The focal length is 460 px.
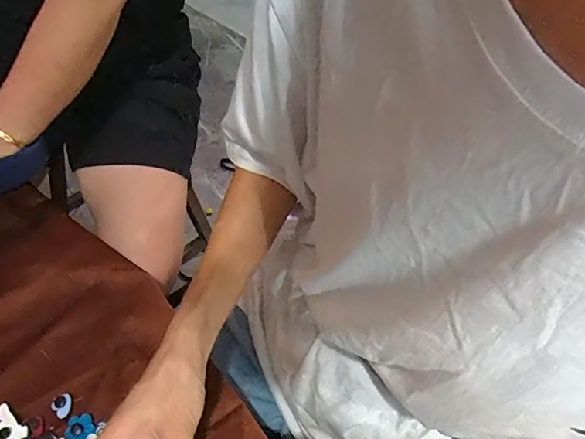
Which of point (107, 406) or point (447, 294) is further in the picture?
point (107, 406)

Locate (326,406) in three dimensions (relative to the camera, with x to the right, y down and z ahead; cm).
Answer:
(3.0, 17.3, 42.1)

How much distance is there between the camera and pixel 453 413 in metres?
0.288

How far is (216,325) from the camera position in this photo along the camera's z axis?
1.176ft

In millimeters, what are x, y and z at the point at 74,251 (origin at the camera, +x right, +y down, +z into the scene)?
(-251, 37, 491)

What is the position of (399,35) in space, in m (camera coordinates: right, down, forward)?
(0.048, -0.085, 0.233)

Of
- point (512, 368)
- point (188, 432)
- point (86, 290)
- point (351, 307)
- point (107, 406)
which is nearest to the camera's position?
point (512, 368)

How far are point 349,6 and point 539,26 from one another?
0.106 meters

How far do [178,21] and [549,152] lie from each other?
676 mm

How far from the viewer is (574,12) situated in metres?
0.170

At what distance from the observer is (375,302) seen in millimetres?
311

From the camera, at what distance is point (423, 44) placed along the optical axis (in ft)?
0.730

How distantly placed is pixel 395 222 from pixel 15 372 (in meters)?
0.377

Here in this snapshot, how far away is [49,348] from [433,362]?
0.351 metres

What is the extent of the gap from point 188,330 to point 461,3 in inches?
10.06

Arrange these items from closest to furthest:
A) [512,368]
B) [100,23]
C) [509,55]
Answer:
[509,55], [512,368], [100,23]

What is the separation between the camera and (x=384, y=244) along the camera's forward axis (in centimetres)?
26.5

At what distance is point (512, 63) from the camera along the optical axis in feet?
0.619

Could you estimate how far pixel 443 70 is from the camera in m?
0.216

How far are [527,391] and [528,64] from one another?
0.153m

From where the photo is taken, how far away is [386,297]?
30.0cm

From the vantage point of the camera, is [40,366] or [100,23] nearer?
[40,366]

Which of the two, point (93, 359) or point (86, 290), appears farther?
point (86, 290)
